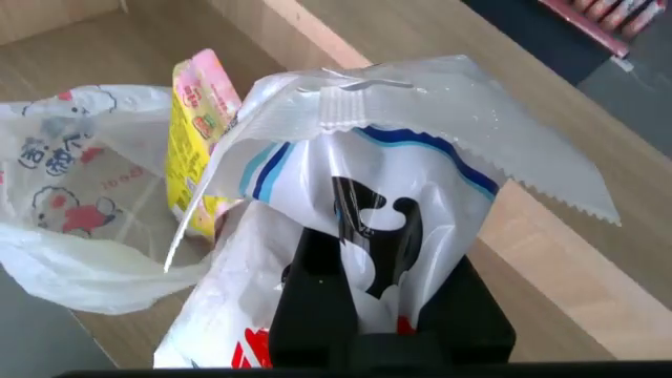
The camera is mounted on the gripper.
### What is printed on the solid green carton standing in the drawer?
The carton isn't green; it is yellow and pink.

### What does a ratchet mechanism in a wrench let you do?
It lets you keep turning a fastener one way by swinging the handle back and forth without lifting the wrench off.

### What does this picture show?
A black gripper is at a white plastic package with blue stripes, above a wooden drawer holding other packaging, including an open plastic bag and a small carton.

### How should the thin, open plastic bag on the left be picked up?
Pinch its rim gently, without tearing it.

### Work out how far the bag @ (63, 158) is from the camera's viewpoint. Roughly is fine.
17 in

